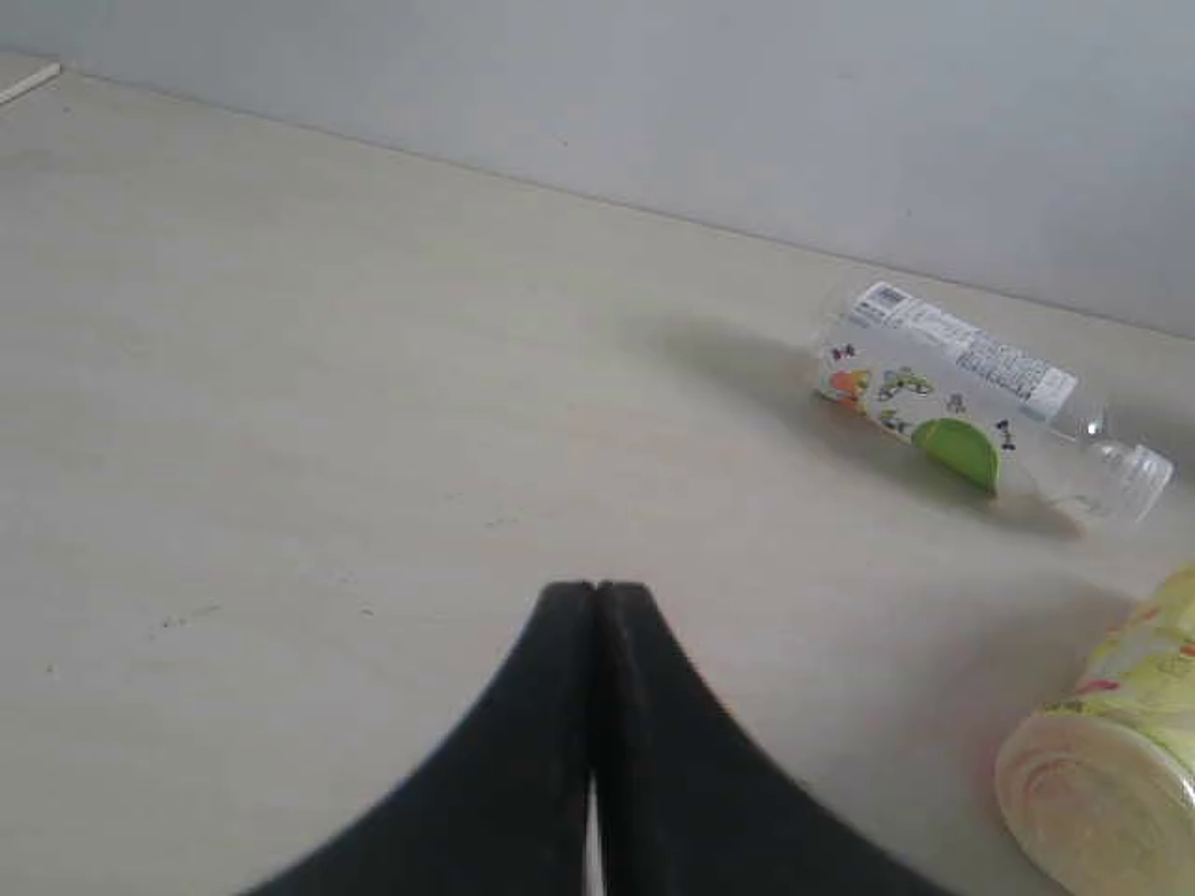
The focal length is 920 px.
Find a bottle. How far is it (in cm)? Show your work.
Position in the image: (994, 411)
Edge pixels: (961, 473), (1022, 351)
Span in pixels = √((1022 - 961)² + (473 - 351)²) = 136 px
Real span ≈ 6.8 cm
Distance = focal length × real span / span in pixels = 920 × 6.8 / 136 = 46.0 cm
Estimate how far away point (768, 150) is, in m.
0.63
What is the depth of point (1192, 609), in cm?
34.9
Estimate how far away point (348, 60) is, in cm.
61.1
